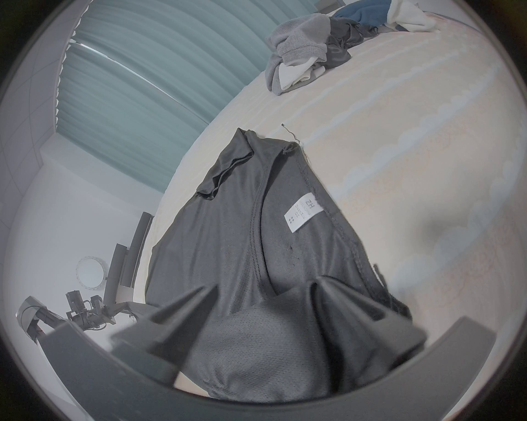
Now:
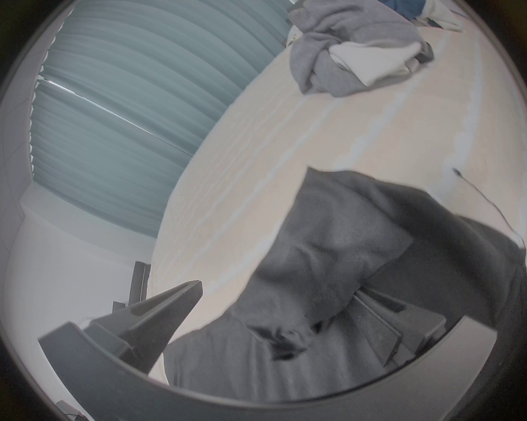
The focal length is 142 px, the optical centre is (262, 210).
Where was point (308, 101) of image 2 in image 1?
[267, 96]
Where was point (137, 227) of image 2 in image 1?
[150, 181]
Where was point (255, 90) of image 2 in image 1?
[262, 79]
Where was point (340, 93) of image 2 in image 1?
[275, 94]
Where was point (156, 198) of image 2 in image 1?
[171, 158]
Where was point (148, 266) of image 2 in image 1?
[152, 217]
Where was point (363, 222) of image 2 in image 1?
[240, 145]
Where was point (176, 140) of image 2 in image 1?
[197, 109]
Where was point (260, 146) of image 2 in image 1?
[239, 121]
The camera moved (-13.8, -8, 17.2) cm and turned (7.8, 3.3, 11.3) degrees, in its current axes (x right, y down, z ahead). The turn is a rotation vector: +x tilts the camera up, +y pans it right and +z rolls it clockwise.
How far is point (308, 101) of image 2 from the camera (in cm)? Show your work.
In image 1: (267, 96)
Lens distortion: too large to triangulate
Depth by eye: about 19.4 cm
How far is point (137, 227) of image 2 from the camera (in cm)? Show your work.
In image 1: (150, 181)
Lens distortion: too large to triangulate
Depth by eye: about 177.4 cm
